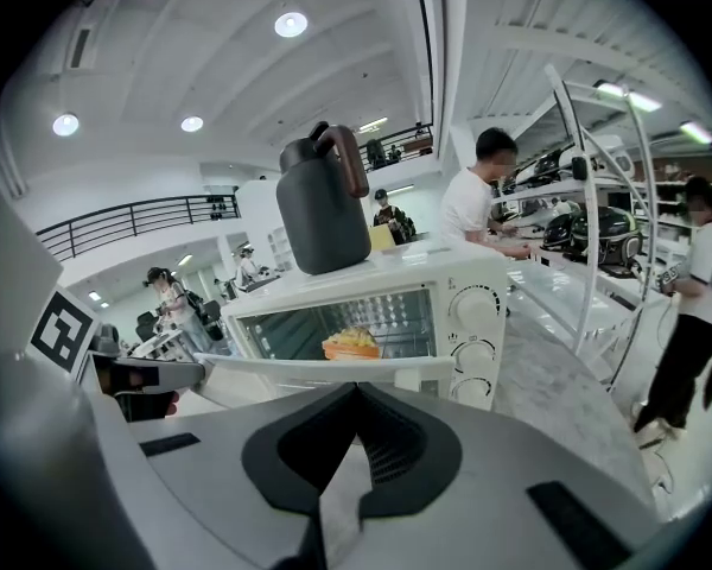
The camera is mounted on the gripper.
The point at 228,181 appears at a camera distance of 4.66 m.
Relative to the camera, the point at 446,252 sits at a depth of 0.20 m.
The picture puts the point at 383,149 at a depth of 4.76 m.
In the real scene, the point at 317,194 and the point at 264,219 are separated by 5.09 m, point to point.
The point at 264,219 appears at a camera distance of 4.38 m.
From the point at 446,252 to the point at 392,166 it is 5.69 m.
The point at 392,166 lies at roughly 4.65 m from the camera.
